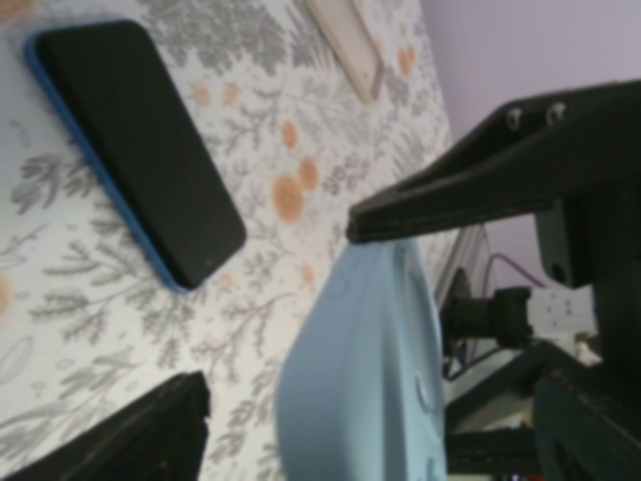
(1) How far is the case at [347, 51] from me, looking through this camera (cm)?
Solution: 45.6cm
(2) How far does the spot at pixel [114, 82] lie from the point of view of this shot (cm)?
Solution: 23.8cm
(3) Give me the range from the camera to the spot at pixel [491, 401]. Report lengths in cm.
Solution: 15.5cm
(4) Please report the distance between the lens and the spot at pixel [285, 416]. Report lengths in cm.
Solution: 6.3cm
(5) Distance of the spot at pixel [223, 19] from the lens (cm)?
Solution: 31.9cm
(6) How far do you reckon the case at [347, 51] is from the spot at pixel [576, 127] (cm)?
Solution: 40.2cm
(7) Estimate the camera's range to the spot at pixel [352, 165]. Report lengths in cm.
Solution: 45.8cm
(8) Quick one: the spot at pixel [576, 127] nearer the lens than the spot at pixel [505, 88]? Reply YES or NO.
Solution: YES
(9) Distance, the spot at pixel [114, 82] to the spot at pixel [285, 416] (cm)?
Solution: 23.0cm
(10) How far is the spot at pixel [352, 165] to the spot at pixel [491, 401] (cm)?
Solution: 33.5cm
